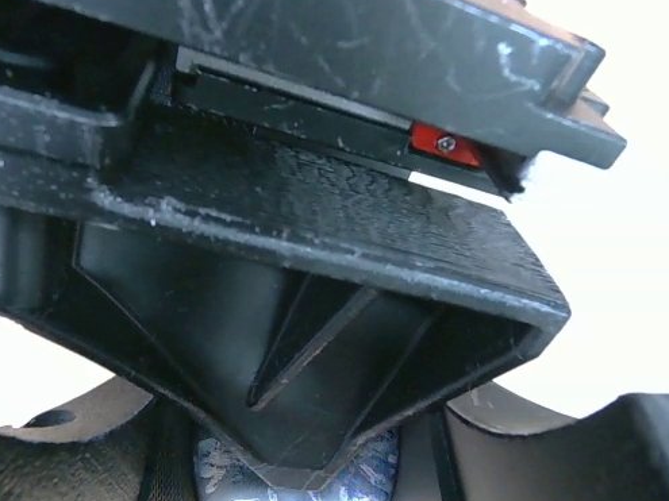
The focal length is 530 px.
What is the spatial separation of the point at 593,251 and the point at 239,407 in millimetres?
111

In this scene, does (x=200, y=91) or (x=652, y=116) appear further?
(x=652, y=116)

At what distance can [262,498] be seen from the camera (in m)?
0.11

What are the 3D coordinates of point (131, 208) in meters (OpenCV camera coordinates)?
(-0.017, -0.003, 0.044)

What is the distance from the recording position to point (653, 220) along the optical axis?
0.492 feet

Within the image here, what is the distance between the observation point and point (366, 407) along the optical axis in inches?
3.62

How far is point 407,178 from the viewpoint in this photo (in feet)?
0.22

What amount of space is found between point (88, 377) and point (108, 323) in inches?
3.87

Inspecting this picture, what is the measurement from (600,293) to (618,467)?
0.13m

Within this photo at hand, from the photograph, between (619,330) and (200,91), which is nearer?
(200,91)

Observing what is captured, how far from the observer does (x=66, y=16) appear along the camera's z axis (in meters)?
0.05

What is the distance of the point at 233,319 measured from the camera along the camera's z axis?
3.01 inches

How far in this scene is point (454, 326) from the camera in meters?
0.07

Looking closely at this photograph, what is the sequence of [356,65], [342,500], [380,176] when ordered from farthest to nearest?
[342,500]
[380,176]
[356,65]

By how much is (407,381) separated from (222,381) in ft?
0.10

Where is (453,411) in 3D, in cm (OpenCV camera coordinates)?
(1.7, 2.2, 7.4)

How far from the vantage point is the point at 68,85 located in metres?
0.04
